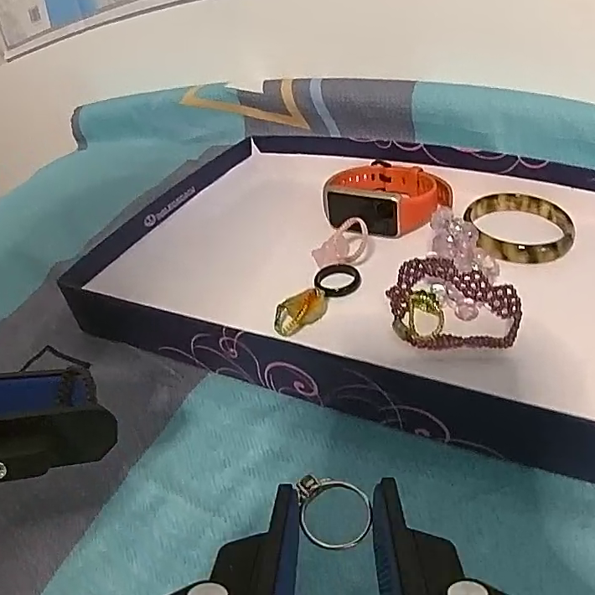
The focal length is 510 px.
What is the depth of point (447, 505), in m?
0.159
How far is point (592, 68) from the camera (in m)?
0.281
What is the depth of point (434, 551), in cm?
9.3
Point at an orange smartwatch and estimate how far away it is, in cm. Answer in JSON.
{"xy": [392, 199], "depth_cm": 25.0}
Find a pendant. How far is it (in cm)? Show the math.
Pixel: (303, 309)
Edge pixels: (274, 326), (325, 296)
Span in pixels = √((325 - 274)² + (326 - 296)²) = 59 px
Actual span ≈ 2.6 cm
Distance from the camera = focal length · actual span / span in pixels = 510 · 2.6 / 59 = 22.5 cm
